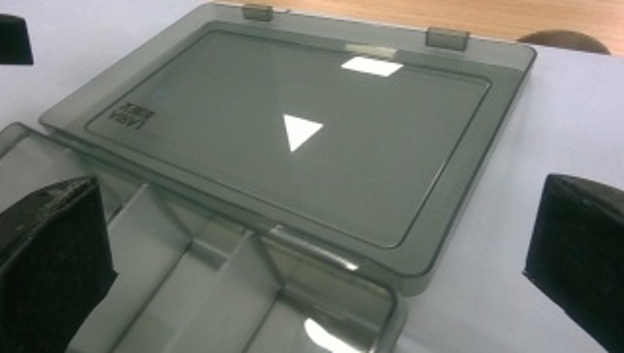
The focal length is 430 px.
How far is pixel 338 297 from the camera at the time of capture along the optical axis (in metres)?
0.156

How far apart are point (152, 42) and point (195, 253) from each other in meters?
0.178

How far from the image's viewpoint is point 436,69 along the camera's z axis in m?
0.220

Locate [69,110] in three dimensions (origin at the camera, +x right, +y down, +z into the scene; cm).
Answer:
(-15.3, -4.2, 26.3)

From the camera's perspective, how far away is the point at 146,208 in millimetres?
154

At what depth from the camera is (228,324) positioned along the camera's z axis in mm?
136

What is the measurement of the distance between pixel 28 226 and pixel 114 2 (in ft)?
1.089

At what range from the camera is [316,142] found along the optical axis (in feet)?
0.677

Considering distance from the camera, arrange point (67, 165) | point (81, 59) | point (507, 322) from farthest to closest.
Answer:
point (81, 59) > point (67, 165) > point (507, 322)

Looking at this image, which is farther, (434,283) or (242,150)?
(242,150)

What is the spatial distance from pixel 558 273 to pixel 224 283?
0.283 ft

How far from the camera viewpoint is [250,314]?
5.76 inches

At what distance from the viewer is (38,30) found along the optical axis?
0.341 m

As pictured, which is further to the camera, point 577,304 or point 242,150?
point 242,150

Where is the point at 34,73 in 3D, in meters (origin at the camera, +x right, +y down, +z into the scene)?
(-0.202, -0.075, 0.300)

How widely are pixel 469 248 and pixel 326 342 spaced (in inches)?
2.50

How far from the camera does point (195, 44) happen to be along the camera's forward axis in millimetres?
278

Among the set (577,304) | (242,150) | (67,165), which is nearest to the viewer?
(577,304)

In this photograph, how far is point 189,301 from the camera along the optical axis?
0.167 m

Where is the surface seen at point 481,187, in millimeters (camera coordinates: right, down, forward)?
(68, 5, 176)

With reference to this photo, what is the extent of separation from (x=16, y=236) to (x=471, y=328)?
135 mm

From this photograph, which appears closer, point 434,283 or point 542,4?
point 434,283

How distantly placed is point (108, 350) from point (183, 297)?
1.35 inches
